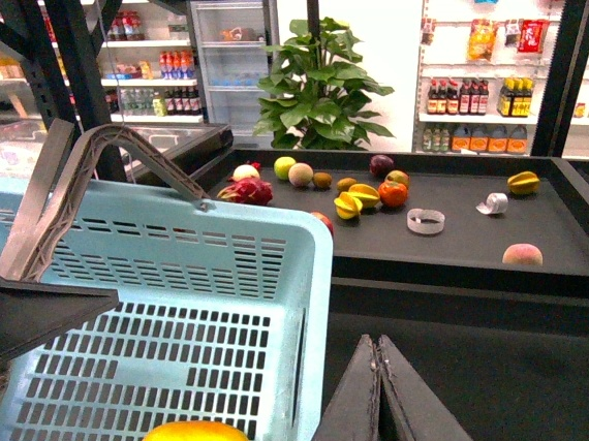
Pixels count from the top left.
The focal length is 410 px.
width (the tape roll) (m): 0.10
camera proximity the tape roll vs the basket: basket
